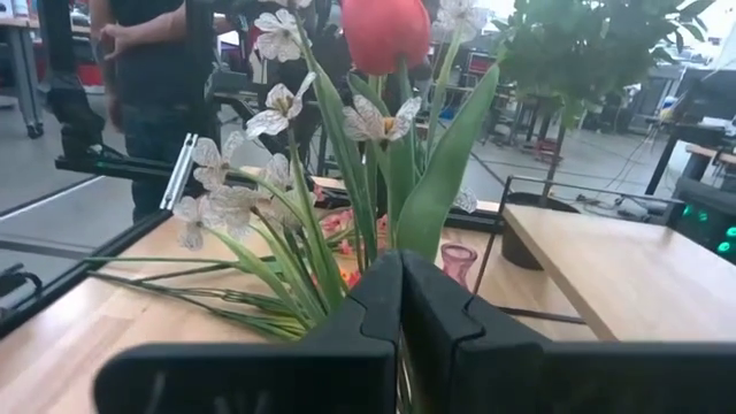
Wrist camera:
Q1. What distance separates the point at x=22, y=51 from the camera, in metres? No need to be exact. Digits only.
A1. 2.91

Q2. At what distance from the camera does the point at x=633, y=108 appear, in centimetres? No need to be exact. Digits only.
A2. 403

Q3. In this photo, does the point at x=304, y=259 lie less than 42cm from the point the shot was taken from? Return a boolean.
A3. True

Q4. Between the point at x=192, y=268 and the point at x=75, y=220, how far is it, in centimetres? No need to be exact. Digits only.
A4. 218

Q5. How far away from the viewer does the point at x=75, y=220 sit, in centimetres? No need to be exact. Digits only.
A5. 211

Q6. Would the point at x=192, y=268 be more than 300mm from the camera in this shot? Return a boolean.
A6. True

